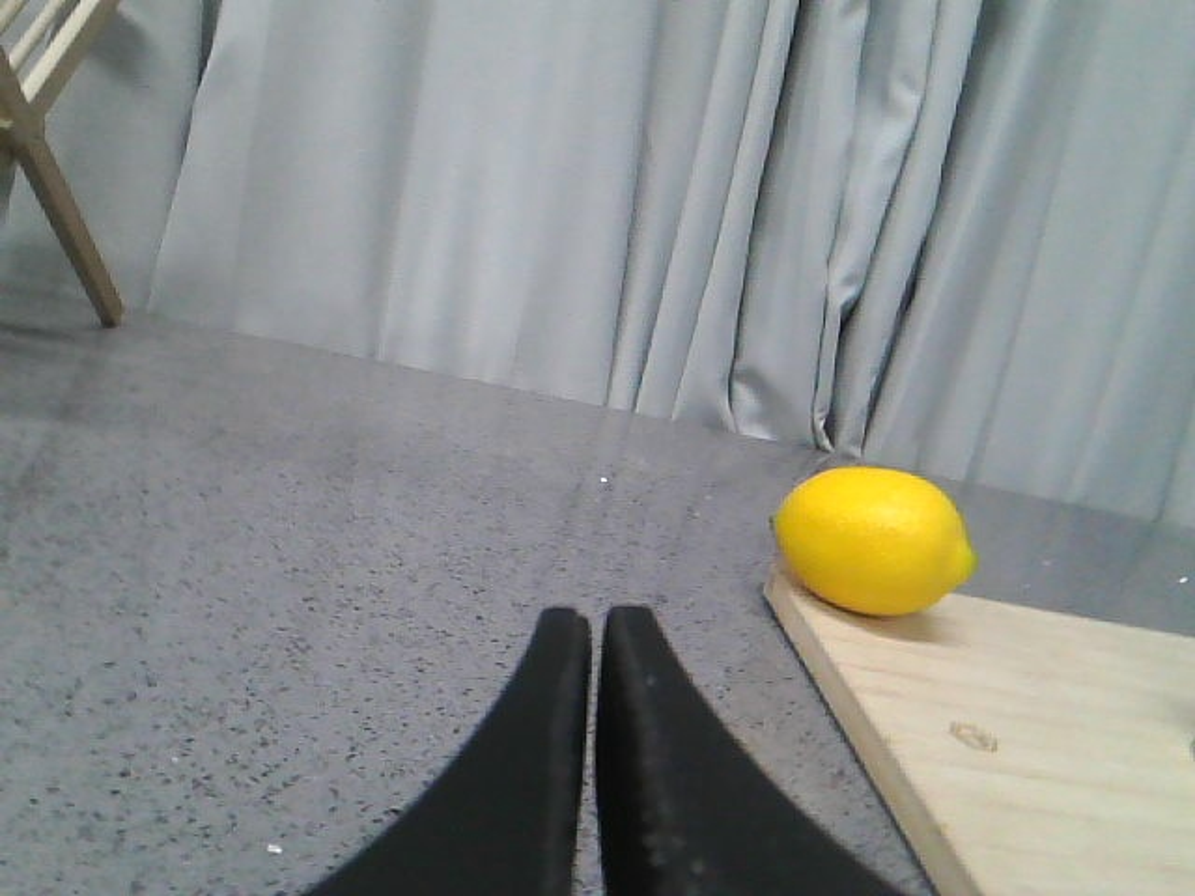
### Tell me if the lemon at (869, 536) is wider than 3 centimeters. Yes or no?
Yes

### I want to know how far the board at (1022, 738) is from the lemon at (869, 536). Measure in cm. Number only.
9.6

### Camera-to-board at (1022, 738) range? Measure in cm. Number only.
35.2

